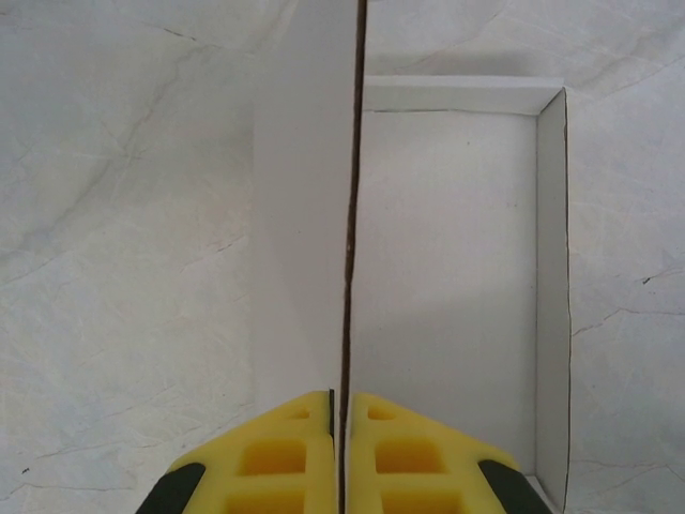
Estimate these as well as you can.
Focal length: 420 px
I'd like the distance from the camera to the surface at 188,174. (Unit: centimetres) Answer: I'd say 22.0 cm.
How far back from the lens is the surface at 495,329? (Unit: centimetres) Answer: 21.9 cm or so.
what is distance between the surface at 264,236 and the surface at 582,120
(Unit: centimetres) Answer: I'd say 17.4 cm.
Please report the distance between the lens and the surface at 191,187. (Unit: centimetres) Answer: 22.0 cm, roughly.
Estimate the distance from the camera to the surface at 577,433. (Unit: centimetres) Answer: Estimated at 22.0 cm.
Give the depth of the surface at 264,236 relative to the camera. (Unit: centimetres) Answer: The camera is 22.0 cm from the surface at 264,236.
